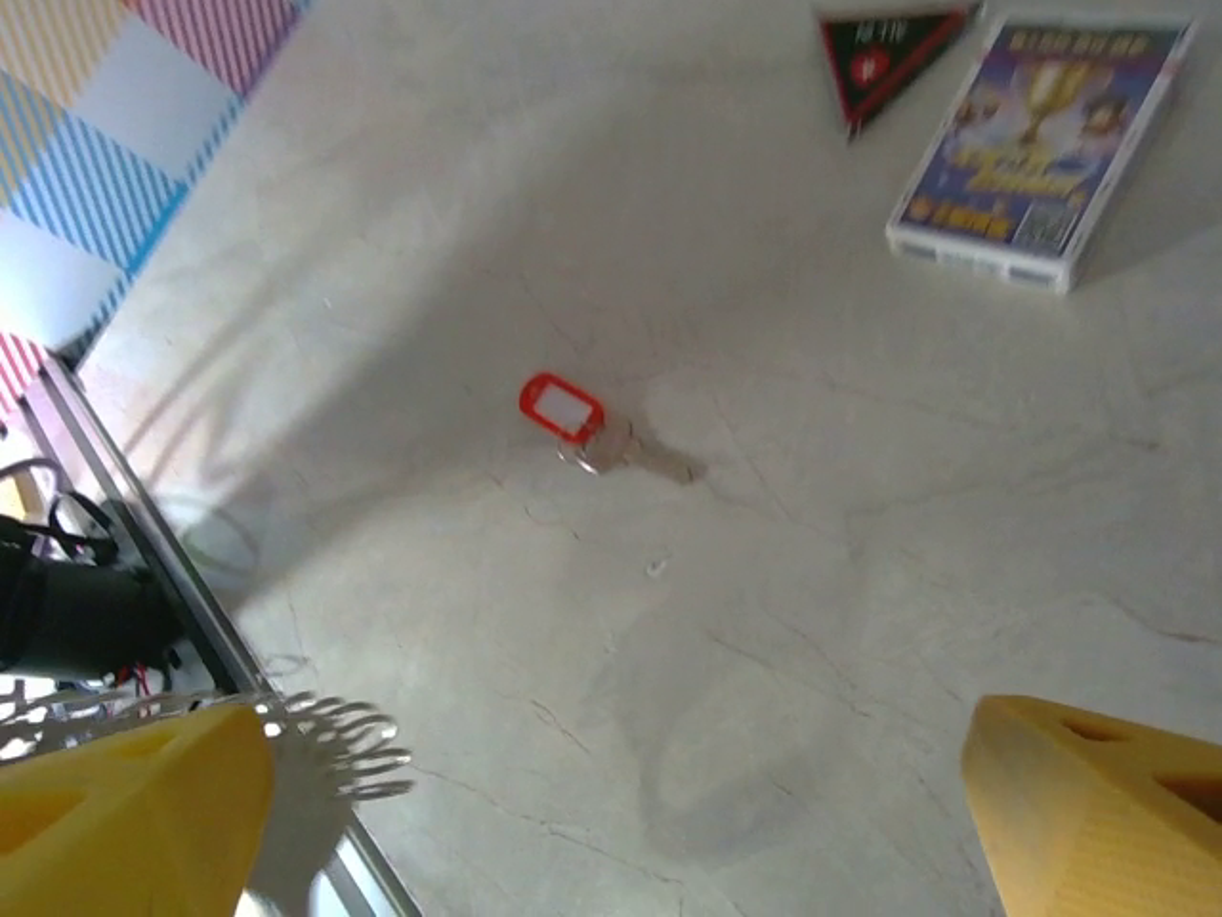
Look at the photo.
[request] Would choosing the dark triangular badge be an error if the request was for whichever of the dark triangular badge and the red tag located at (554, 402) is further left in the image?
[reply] yes
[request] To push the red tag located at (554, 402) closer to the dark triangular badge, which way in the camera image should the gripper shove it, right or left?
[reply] right
